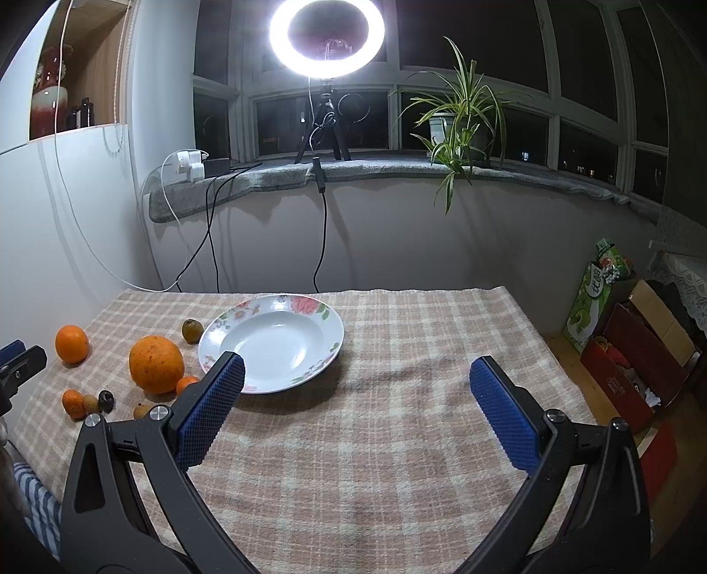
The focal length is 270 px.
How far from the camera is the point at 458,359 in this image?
0.976 feet

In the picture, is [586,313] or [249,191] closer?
[249,191]

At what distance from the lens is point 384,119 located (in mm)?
1120

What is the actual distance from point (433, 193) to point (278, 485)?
0.523 metres

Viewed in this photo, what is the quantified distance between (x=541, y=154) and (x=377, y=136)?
0.921m

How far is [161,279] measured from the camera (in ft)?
2.027

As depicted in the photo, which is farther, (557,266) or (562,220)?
(557,266)

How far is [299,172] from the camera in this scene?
488 millimetres

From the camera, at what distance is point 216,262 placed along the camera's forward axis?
59.1cm

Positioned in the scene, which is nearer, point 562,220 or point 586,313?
point 562,220

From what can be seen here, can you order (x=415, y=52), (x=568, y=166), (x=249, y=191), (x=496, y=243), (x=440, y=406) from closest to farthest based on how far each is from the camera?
(x=440, y=406), (x=249, y=191), (x=496, y=243), (x=415, y=52), (x=568, y=166)

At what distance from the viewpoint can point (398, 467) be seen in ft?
0.603

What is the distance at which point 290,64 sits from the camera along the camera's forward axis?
0.463m

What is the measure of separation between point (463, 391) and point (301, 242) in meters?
0.431

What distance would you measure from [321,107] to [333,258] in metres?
0.349

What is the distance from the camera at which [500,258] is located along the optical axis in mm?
561

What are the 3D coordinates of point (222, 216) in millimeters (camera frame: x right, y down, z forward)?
(-293, -136, 538)

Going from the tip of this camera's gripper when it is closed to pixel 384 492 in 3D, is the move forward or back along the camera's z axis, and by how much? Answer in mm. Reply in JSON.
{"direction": "forward", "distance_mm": 34}

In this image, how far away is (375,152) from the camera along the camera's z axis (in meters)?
1.153

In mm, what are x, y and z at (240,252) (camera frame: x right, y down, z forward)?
(-262, -58, 578)

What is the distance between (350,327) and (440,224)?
0.304 meters

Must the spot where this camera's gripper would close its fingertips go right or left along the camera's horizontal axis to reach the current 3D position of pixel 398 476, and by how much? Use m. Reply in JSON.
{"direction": "right", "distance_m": 0.034}

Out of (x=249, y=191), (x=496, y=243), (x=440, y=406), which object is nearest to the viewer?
(x=440, y=406)

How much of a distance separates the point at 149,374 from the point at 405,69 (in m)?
1.374

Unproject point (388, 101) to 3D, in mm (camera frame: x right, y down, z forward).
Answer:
(151, -824, 1070)

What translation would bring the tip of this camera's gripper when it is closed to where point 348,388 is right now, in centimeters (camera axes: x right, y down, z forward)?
(-0.8, 8.0, 14.1)

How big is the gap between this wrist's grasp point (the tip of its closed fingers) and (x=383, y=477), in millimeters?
135
